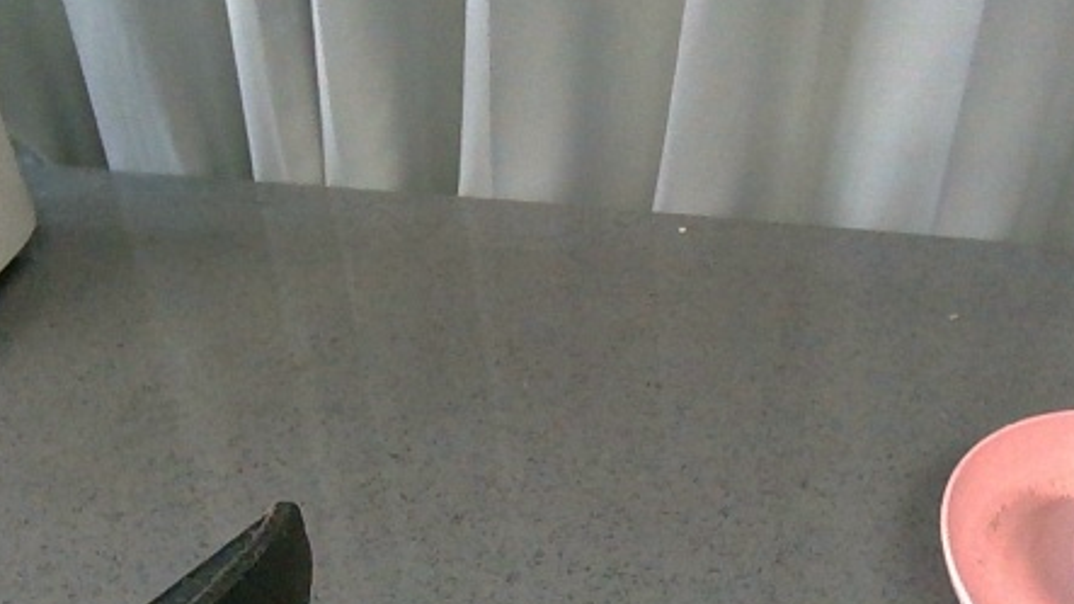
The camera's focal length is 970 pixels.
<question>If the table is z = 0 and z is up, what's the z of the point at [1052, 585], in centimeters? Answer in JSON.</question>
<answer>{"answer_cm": 0.0}</answer>
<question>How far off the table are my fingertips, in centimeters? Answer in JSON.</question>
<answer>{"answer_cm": 24.2}</answer>
